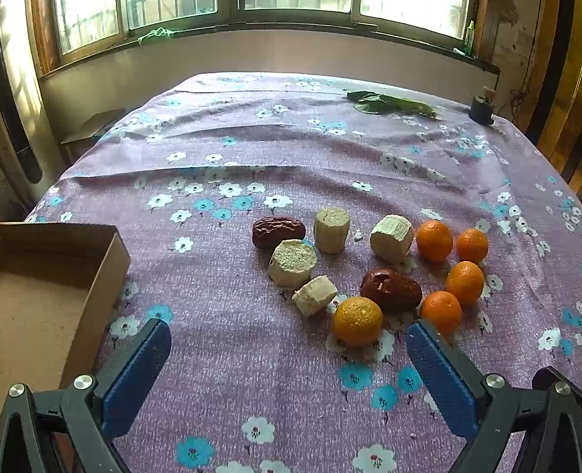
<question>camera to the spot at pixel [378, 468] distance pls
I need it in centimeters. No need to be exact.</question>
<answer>~12 centimeters</answer>
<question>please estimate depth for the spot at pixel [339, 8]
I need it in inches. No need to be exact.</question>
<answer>~42 inches</answer>
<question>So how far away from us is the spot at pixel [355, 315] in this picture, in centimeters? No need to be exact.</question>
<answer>~17 centimeters</answer>
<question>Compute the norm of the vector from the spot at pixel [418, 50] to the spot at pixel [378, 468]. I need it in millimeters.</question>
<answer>~1416 millimeters</answer>
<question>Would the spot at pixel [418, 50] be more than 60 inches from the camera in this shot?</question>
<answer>No</answer>
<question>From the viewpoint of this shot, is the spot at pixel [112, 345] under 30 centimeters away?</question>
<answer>Yes</answer>
